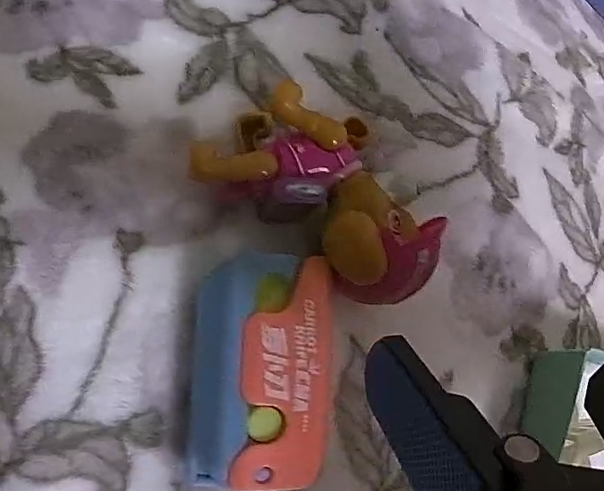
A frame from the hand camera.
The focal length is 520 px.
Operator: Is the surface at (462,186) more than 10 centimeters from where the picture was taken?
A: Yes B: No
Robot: A
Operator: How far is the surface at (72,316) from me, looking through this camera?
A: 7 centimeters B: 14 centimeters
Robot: B
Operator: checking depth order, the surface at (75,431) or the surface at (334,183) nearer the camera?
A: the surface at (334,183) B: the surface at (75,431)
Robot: B
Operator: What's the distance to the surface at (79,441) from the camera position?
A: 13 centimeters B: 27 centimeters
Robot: A
